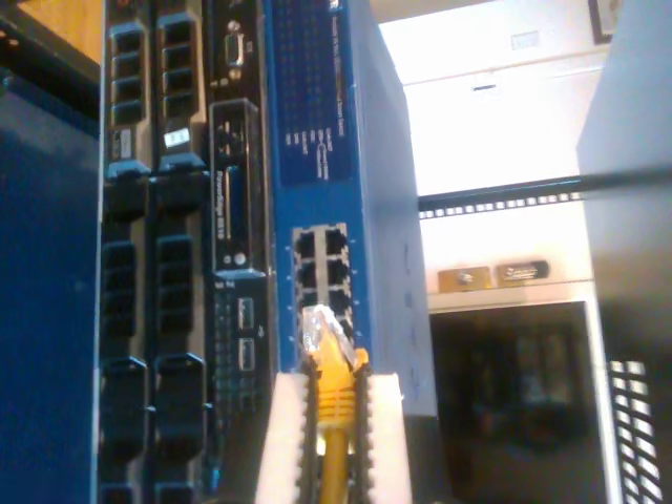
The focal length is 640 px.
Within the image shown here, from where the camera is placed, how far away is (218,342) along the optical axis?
0.283m

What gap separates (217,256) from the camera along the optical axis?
0.924 ft

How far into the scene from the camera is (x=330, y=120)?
0.300m

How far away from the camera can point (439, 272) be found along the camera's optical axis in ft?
8.203

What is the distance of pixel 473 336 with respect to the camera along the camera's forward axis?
227.5cm

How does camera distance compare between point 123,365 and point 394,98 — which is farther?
point 394,98

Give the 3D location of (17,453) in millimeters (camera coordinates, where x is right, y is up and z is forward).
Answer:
(-183, -114, 361)

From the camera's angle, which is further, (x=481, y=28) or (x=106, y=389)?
(x=481, y=28)

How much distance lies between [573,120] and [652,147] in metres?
2.114

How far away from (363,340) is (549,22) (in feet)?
8.660

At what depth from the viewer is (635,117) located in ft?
1.847

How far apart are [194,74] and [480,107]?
2.405m

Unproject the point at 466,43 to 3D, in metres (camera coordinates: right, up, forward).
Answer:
(0.509, 0.851, 2.657)

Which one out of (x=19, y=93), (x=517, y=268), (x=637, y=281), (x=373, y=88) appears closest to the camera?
(x=373, y=88)

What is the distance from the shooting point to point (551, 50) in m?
2.575

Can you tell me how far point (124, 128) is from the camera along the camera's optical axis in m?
0.314

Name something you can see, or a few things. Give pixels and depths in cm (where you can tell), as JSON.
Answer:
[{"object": "yellow cable", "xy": [334, 394]}, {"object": "blue switch", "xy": [319, 137], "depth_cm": 30.0}]

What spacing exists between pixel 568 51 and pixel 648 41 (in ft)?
7.291
